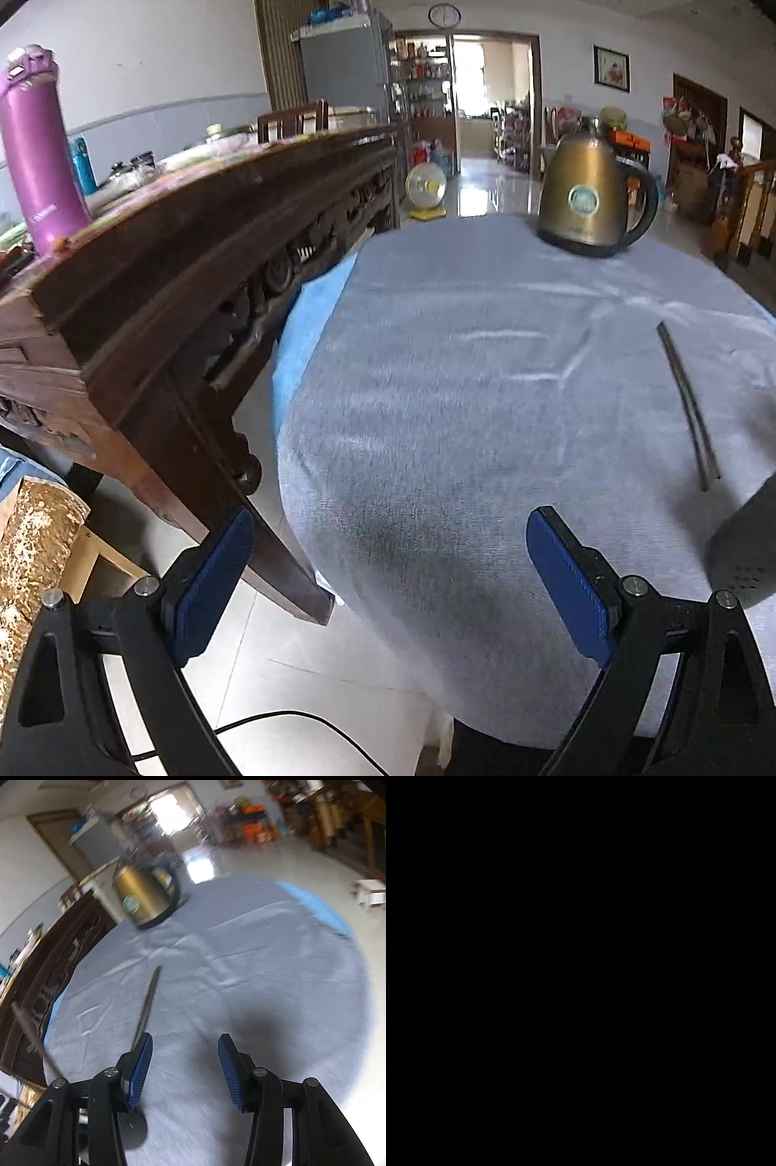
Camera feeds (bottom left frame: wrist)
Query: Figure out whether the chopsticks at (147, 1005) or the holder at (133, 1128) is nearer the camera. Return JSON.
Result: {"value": "holder"}
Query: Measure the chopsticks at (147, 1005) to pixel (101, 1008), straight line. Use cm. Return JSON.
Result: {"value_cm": 15.1}
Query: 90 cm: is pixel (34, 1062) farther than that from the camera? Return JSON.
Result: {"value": false}
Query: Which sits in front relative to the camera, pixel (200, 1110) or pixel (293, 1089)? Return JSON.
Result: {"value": "pixel (293, 1089)"}
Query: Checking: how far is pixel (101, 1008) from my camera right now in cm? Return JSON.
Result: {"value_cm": 39.5}
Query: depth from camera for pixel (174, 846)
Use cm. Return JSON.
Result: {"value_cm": 370.6}
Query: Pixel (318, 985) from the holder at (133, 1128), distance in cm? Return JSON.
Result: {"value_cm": 33.1}
